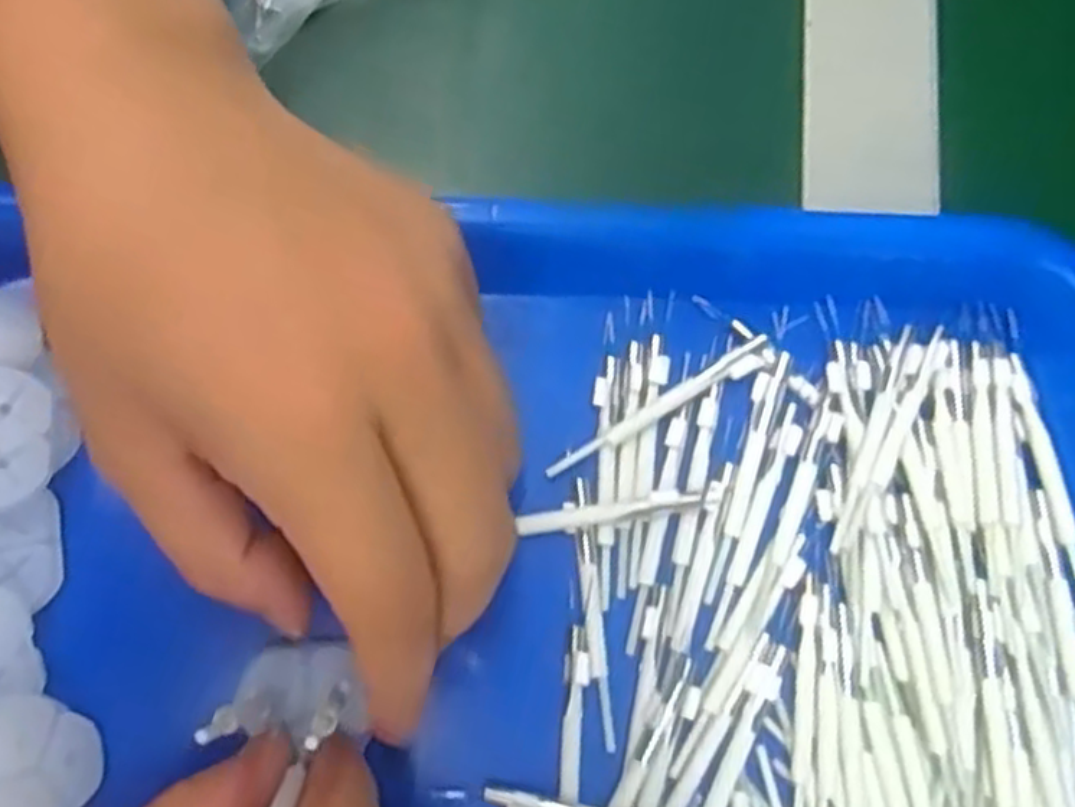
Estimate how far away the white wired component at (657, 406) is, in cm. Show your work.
Endpoints: (545, 472), (768, 344)
Physical span ≈ 7.0 cm
Span in the image = √((768 − 545)² + (472 − 344)²) = 257 px
Focal length ≈ 950 px
Distance = focal length × physical span ÷ span in the image = 950 × 7.0 ÷ 257 = 25.9 cm
